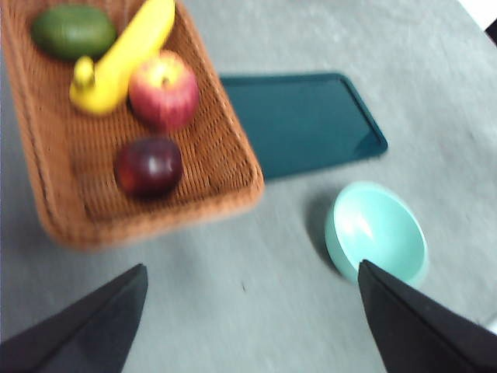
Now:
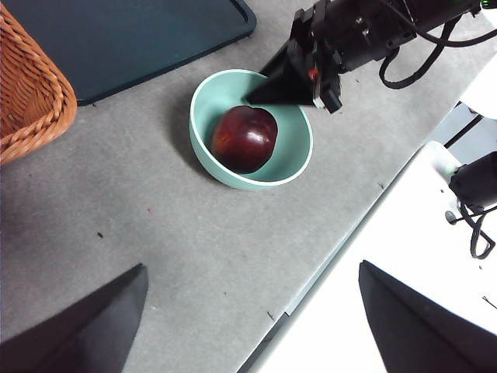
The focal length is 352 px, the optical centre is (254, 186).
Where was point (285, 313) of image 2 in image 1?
out of view
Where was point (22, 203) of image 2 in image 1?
[199, 246]
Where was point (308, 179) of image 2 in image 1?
hidden
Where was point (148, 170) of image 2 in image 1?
[285, 246]
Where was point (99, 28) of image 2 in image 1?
[273, 132]
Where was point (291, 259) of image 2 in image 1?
hidden
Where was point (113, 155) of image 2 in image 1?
[264, 227]
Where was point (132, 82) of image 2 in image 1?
[288, 176]
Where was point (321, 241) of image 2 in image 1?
hidden
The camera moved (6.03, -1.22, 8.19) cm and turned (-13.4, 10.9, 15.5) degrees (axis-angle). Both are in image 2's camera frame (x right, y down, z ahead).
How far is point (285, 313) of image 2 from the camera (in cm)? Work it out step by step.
Same point in image 1: out of view, so can't triangulate
Depth ≈ 32.4 cm
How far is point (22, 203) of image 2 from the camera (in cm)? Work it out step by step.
Same point in image 1: (199, 246)
Lens distortion: small
Corrected for the turn = (199, 246) rotated by (13.4, -10.9, -15.5) degrees = (137, 187)
Parallax in x = 137 - 22 = 115 px
Pixels from centre = 137 - 254 = -117 px
Depth = (focal length × move right - pixels from centre × move ahead) / parallax = (352 × 6.03 - (-117) × 8.19) / 115 = (2122.56 - (-958.23)) / 115 = 3080.79 / 115 = 26.8 cm
